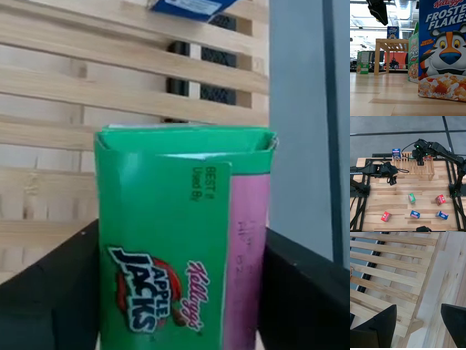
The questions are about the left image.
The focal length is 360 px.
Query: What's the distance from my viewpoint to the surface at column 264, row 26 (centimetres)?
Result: 26.4 centimetres.
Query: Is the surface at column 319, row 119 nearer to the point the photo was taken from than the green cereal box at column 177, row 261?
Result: no
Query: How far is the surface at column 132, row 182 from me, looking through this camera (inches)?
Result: That's 3.0 inches.
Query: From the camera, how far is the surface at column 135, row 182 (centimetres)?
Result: The surface at column 135, row 182 sits about 7.6 centimetres away.
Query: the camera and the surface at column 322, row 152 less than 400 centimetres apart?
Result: yes
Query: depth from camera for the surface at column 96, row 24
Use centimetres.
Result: It's roughly 21.6 centimetres from the lens.
